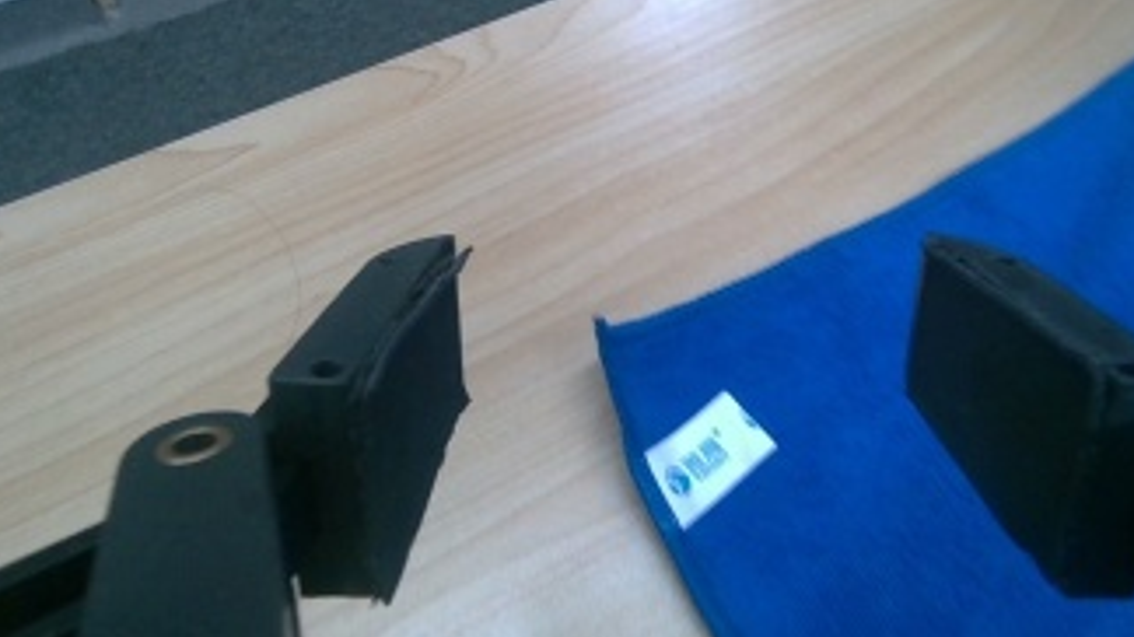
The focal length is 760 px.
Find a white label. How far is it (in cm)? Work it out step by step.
Position in the image: (712, 453)
Opposite edges: (662, 492), (753, 421)
Apparent span = sqrt((753 - 662)^2 + (492 - 421)^2) = 115 px
Actual span: about 3.3 cm
Distance from the camera = focal length * actual span / apparent span = 760 * 3.3 / 115 = 21.8 cm
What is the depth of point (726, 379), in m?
0.217
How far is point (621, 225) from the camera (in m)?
0.251
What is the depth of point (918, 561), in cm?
18.8
